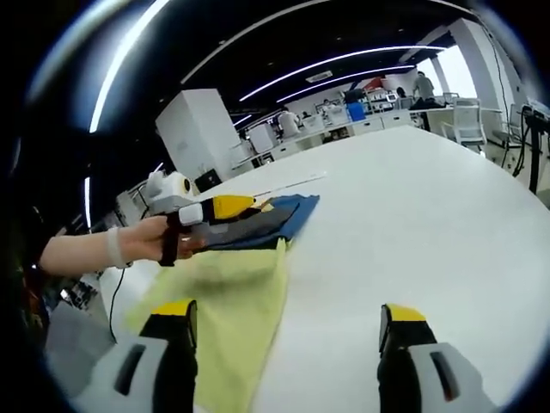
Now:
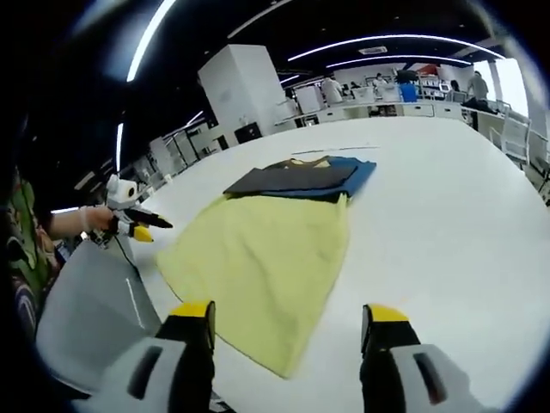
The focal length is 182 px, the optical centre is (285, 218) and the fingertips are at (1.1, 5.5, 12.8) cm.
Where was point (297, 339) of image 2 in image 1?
[244, 394]
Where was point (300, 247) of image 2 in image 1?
[241, 301]
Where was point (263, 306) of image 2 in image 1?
[213, 363]
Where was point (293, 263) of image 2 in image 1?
[235, 319]
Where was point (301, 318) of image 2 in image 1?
[245, 374]
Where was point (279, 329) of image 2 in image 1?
[228, 384]
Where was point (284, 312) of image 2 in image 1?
[231, 369]
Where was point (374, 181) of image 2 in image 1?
[317, 214]
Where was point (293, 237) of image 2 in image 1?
[235, 291]
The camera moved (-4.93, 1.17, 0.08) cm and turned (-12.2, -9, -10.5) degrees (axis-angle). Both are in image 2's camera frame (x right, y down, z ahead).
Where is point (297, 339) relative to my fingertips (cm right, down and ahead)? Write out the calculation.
In image 1: (244, 394)
Lens distortion: too large to triangulate
Depth by eye ≈ 12.5 cm
Right of the camera ≈ 0.9 cm
Down from the camera ≈ 9.9 cm
Offset = (right, down, depth) − fingertips = (0.9, 9.9, 12.5) − (1.1, 5.5, 12.8) = (-0.2, 4.4, -0.3) cm
Between the fingers? no
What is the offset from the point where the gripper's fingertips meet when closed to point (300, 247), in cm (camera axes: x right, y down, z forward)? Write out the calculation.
In image 1: (241, 301)
Lens distortion: too large to triangulate
Depth by eye ≈ 21.4 cm
Right of the camera = (x − centre x) × depth ÷ focal length = (300 − 285) × 21.4 ÷ 182 = 1.8 cm
Down from the camera = (y − centre y) × depth ÷ focal length = (247 − 218) × 21.4 ÷ 182 = 3.4 cm
Offset = (right, down, depth) − fingertips = (1.8, 3.4, 21.4) − (1.1, 5.5, 12.8) = (0.7, -2.1, 8.6) cm
Between the fingers? no
